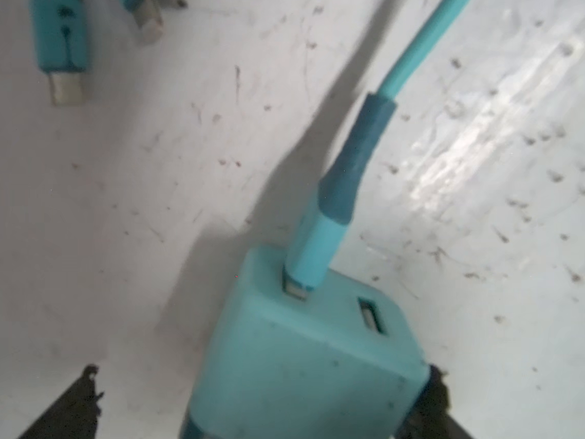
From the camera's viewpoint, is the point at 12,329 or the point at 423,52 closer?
the point at 423,52

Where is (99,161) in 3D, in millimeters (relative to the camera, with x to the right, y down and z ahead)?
(-49, -14, 80)

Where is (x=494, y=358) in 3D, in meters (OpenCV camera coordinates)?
(0.050, 0.032, 0.100)

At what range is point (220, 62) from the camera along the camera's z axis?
0.07m

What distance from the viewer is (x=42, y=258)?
0.296 ft

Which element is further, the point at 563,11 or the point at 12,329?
the point at 12,329

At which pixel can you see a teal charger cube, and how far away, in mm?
(304, 384), 71 mm

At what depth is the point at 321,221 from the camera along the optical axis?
0.218 feet

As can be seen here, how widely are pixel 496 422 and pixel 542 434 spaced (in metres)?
0.01

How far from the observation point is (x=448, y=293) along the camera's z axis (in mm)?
93

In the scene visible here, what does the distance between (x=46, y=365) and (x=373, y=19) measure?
13.0cm

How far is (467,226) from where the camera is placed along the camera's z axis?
87mm

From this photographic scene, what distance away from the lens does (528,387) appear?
0.10 metres

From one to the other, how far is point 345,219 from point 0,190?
0.09m

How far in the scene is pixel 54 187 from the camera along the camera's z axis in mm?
83

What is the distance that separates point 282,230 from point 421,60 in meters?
0.04

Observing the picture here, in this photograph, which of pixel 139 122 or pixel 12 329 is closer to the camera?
pixel 139 122

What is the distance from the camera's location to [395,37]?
72 millimetres
